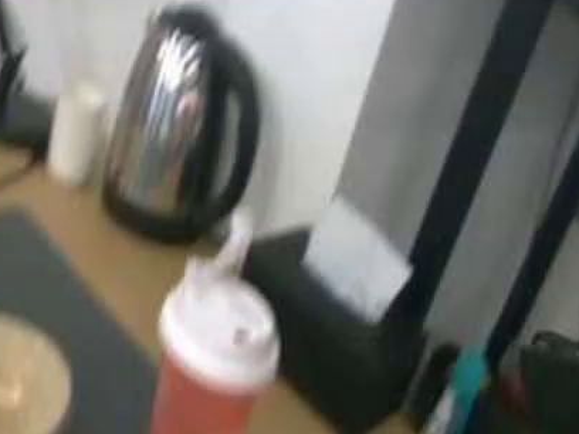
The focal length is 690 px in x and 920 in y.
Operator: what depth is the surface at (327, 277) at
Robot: 85.8 cm
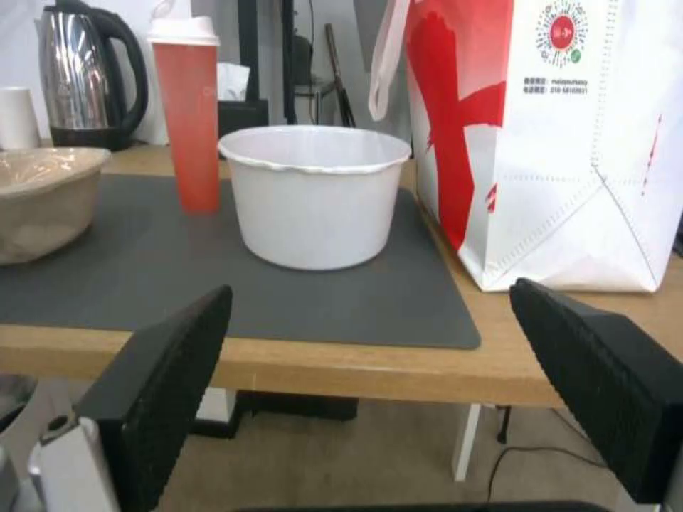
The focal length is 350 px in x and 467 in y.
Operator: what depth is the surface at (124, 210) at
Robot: 50.0 cm
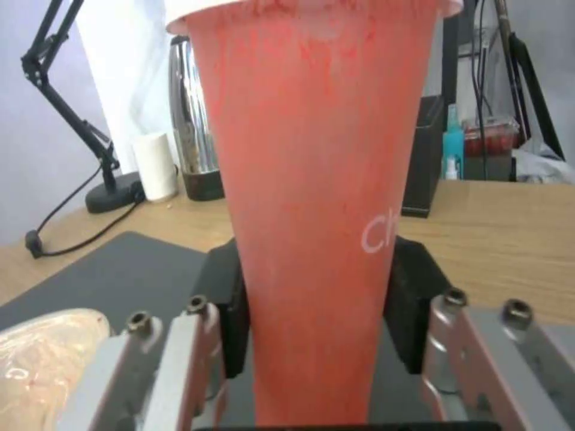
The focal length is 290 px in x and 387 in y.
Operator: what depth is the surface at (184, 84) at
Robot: 51.1 cm
